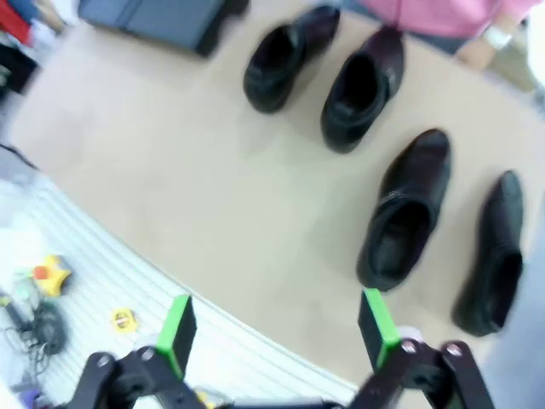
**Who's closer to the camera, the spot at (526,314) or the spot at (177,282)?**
the spot at (177,282)

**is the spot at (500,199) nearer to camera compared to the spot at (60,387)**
yes

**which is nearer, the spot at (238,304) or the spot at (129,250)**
the spot at (238,304)

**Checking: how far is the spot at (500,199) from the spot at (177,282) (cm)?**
around 62.0cm

